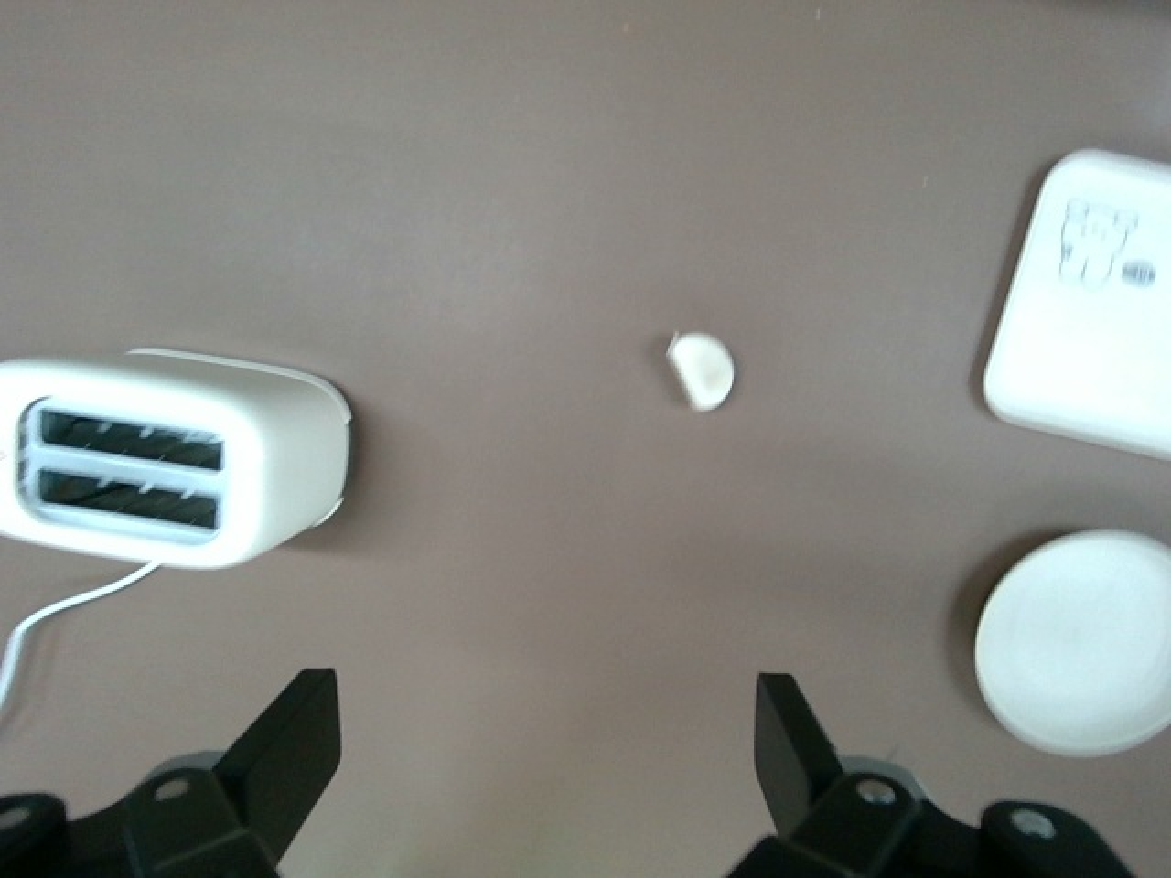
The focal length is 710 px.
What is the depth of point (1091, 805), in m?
0.660
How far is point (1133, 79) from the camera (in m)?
0.569
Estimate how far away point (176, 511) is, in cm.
51.2
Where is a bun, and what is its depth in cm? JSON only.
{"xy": [701, 370], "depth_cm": 59.8}
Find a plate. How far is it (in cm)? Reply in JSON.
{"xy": [1082, 642], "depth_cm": 63.2}
